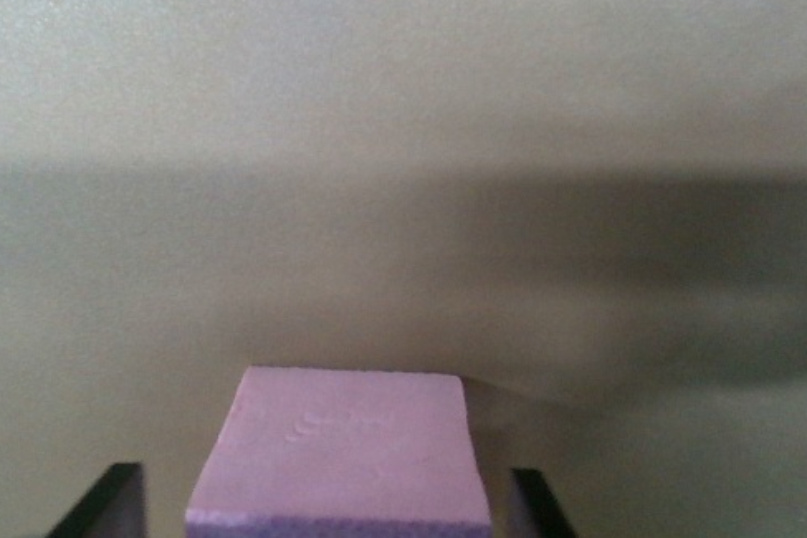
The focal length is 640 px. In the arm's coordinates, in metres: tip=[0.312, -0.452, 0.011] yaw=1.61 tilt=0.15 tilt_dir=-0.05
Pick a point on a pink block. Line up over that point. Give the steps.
Pink block: at (334, 495)
Going straight down, the gripper lands at: (327, 503)
Error right in the image ≈ 0.005 m
Error up in the image ≈ 0.026 m
Image right, in the arm's axes = (cos(yaw), sin(yaw)) = (cos(1.61), sin(1.61)) = (-0.039, 0.999)
Image up, in the arm's axes = (-sin(yaw), cos(yaw)) = (-0.999, -0.039)
Move = error right × image right + error up × image up = 0.005 × (-0.039, 0.999) + 0.026 × (-0.999, -0.039) = (-0.026, 0.004) m
Goal = tip + move = (0.312, -0.452) + (-0.026, 0.004) = (0.286, -0.448) m
Length of the move = √((-0.026)² + 0.004²) = 0.026 m
Lined up to begin with (within 0.02 m)? 0.026 ≥ 0.02, so no
